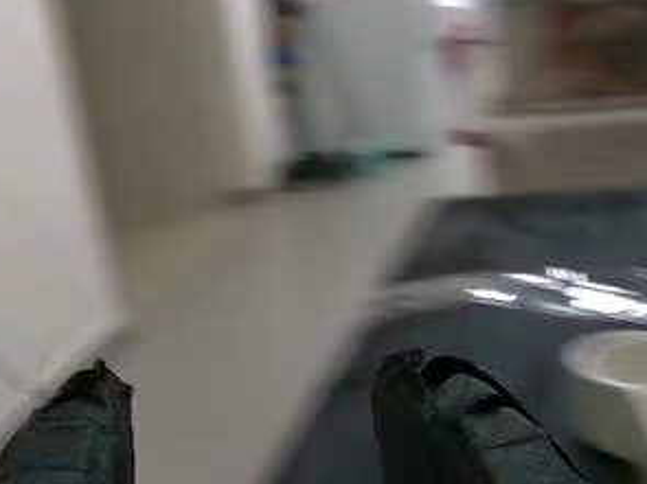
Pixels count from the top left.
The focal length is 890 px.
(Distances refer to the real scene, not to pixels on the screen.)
Q: So how far is the spot at pixel (586,382) from the spot at pixel (384,425)?
A: About 31.7 cm
Q: hey which is further back, the spot at pixel (586,382) or the spot at pixel (610,139)
A: The spot at pixel (610,139)
Q: distance from the spot at pixel (457,209) to the spot at pixel (566,25)?
A: About 38.5 cm
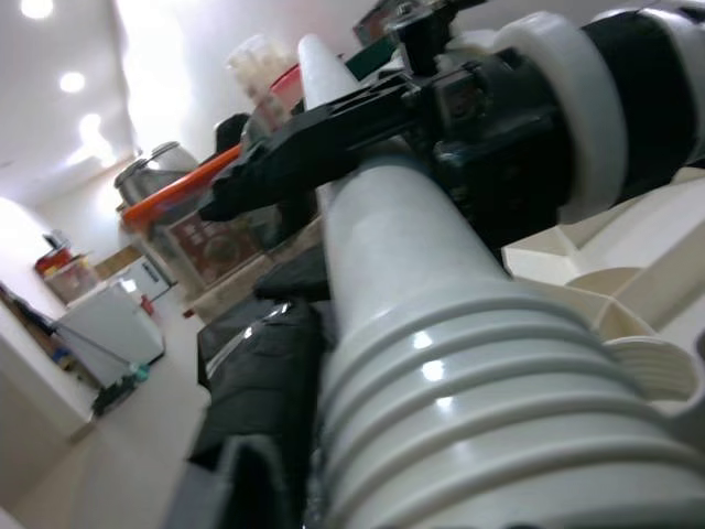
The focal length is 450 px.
Q: So how far is the spot at pixel (397,104) from the spot at pixel (560,126)?
A: About 4.5 cm
Q: hey which is further back, the spot at pixel (282,127) or the spot at pixel (274,355)
A: The spot at pixel (282,127)
Q: distance from the spot at pixel (274,355) to the spot at pixel (267,267)?
A: About 115.9 cm
